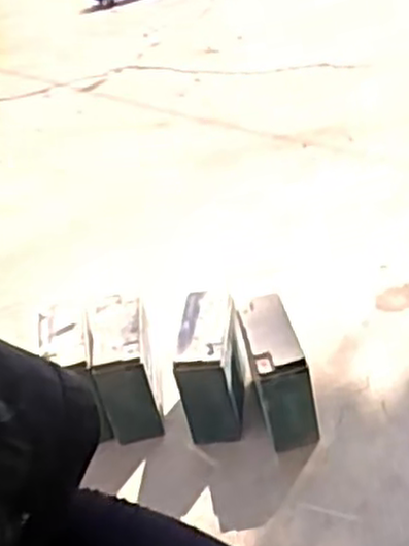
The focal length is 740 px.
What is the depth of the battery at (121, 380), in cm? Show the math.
Edge pixels: (109, 296), (136, 442)
True size ≈ 24.0 cm
Size in pixels = √((136 - 109)² + (442 - 296)²) = 148 px
Depth = focal length × true size / size in pixels = 740 × 24.0 / 148 = 120.0 cm
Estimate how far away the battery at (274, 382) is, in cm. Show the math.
Edge pixels: (259, 294), (301, 448)
True size ≈ 24.8 cm
Size in pixels = √((301 - 259)² + (448 - 294)²) = 160 px
Depth = focal length × true size / size in pixels = 740 × 24.8 / 160 = 114.7 cm
